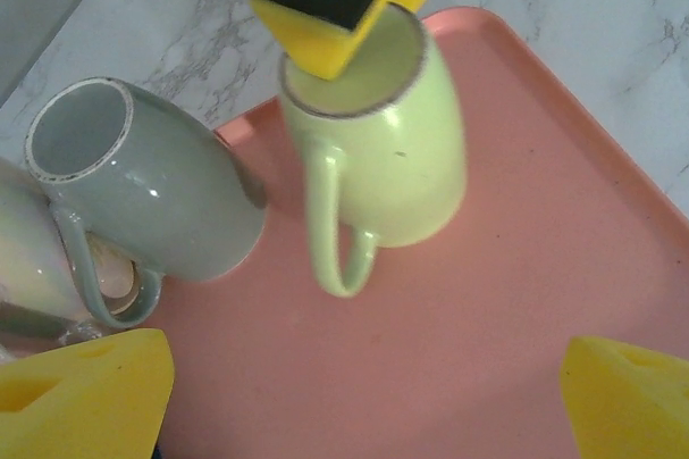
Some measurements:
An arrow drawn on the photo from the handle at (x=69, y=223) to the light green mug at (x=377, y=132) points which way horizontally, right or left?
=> right
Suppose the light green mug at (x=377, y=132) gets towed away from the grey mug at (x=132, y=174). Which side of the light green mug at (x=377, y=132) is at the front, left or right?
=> right
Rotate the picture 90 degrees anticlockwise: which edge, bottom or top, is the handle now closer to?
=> bottom
